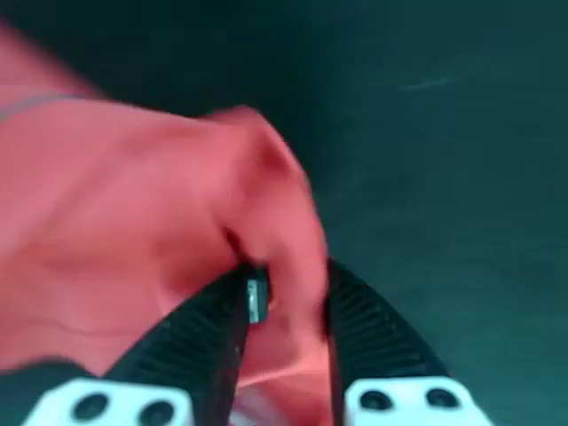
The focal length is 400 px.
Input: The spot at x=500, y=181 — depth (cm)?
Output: 14.5 centimeters
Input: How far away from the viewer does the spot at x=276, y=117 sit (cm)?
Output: 14.2 centimeters
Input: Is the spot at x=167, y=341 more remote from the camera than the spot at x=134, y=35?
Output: No
